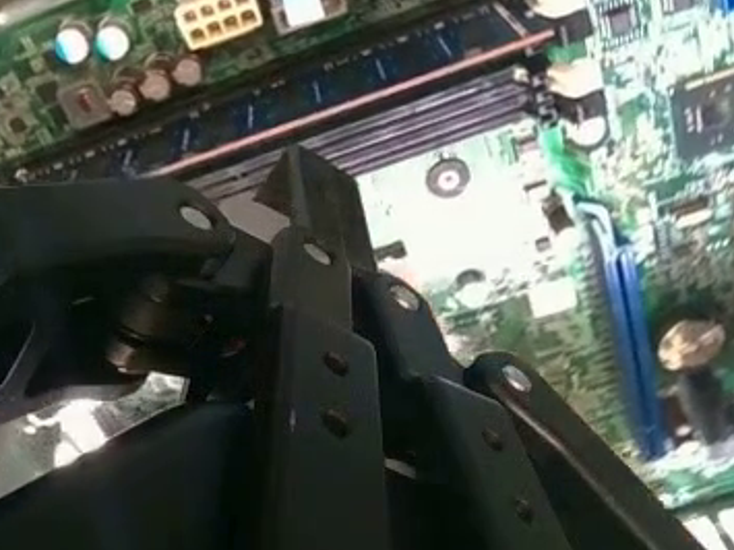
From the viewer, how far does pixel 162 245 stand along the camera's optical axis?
3.94 inches

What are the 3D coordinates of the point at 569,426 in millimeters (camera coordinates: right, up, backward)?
(27, -20, -113)

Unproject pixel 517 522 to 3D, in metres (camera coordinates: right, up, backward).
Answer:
(0.014, -0.024, -0.083)

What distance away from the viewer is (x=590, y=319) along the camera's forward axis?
10.28 inches

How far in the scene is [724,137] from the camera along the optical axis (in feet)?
0.751

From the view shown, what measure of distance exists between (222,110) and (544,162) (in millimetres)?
91

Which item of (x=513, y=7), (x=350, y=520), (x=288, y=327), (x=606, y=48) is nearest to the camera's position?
(x=350, y=520)

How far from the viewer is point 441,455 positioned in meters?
0.091

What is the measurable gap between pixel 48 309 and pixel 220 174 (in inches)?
4.65

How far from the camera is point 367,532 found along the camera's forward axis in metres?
0.072

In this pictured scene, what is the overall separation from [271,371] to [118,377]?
0.028 metres

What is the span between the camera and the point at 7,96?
7.74 inches

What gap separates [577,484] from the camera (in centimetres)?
10.5

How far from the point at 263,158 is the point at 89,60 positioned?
0.049 metres

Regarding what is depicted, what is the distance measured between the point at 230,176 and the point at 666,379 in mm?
157

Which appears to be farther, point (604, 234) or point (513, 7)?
point (604, 234)

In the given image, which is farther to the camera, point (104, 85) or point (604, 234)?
point (604, 234)

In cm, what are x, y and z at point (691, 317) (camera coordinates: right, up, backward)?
(9.8, -1.2, -25.9)

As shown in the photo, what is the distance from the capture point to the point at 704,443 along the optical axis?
0.936 ft

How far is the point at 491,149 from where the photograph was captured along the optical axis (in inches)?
8.81

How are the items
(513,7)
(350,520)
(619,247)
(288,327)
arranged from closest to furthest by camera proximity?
(350,520) → (288,327) → (513,7) → (619,247)

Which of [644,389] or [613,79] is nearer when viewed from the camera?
[613,79]

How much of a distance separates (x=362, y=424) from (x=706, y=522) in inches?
10.56
